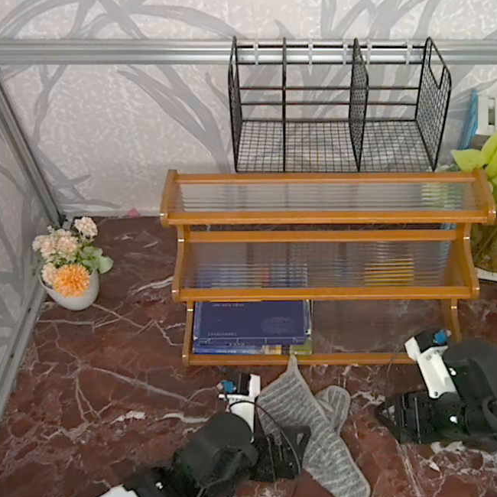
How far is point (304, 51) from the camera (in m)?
0.944
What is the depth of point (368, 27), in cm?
95.6
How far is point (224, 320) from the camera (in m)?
1.009
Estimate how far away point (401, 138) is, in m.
1.100
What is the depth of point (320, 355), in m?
0.998
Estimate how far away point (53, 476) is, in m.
0.878
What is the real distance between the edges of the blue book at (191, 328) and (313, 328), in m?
0.216
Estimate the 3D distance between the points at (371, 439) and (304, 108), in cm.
61.2
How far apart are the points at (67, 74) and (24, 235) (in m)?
0.342
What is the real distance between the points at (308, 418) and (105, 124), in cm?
67.9
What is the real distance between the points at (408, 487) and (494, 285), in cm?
44.8
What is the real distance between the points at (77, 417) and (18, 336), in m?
0.259
